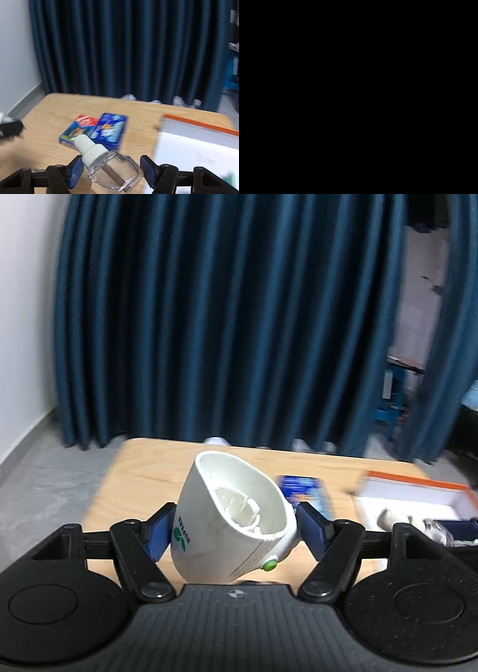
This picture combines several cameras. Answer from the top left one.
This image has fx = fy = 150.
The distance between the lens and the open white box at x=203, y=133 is 27.1 cm.
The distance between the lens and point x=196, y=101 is 102.1 cm.
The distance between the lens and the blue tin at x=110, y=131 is 26.7 cm.
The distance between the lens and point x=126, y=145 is 27.8 cm.
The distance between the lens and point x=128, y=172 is 10.5 cm.
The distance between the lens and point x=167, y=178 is 7.2 cm.
